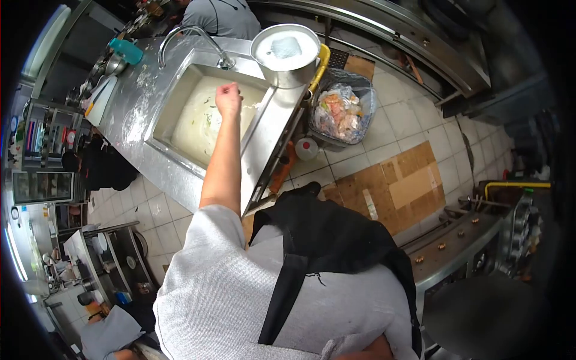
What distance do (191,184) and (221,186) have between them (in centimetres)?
28.9

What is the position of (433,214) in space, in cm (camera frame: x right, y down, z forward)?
(126.7, 29.8, 116.2)

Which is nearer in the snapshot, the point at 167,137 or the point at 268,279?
the point at 268,279

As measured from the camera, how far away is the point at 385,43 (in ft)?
3.603

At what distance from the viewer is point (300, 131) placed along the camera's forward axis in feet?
4.347

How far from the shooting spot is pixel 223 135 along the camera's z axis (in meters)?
0.405

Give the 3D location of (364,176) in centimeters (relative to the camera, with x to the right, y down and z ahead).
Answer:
(59.3, -1.7, 128.1)

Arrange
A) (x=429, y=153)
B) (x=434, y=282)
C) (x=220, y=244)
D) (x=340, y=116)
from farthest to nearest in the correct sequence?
(x=429, y=153) → (x=340, y=116) → (x=434, y=282) → (x=220, y=244)

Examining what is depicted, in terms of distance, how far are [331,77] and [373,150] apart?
68.4cm

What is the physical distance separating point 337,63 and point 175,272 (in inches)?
66.43

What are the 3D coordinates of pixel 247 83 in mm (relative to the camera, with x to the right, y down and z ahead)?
(-150, -386, 666)

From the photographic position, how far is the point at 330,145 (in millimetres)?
1316

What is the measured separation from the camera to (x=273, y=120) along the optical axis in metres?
0.536

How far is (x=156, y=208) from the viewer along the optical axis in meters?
1.589

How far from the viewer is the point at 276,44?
1.453 feet

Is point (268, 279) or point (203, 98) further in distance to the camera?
point (203, 98)

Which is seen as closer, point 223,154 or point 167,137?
point 223,154

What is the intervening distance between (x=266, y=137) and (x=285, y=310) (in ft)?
1.562

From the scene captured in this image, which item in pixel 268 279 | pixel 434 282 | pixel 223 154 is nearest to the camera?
pixel 268 279

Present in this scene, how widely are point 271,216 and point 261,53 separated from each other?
0.462m

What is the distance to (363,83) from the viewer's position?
2.768 feet

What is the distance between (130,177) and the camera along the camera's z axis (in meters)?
1.581

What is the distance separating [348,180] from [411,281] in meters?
1.154
